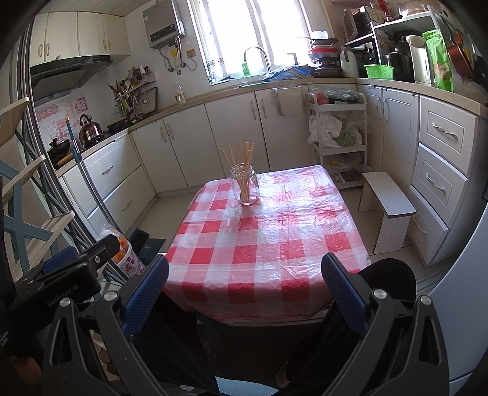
The real width of the jar @ (243, 179) is roughly 8 cm.
Tip to tip, the jar @ (243, 179) measures about 13 cm.
The distance between the lens and the white stool is 74 cm.
Given the jar @ (243, 179) and the kettle @ (90, 134), the farther one from the lens is the kettle.
